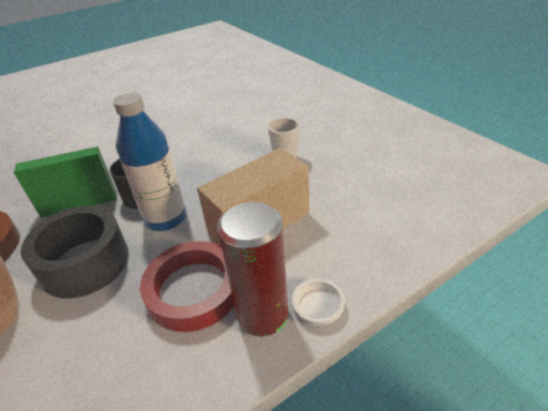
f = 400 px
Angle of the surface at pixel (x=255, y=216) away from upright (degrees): 90
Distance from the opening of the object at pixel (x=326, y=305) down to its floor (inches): 0.4
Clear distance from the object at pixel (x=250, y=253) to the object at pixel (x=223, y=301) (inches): 0.3
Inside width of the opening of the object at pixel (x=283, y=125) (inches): 1.6
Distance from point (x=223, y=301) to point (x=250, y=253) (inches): 4.4
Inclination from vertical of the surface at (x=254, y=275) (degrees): 0
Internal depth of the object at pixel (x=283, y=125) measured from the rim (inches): 2.2
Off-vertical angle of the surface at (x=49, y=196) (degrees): 0
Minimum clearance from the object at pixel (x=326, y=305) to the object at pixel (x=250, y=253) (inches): 0.2
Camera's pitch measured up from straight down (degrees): 50
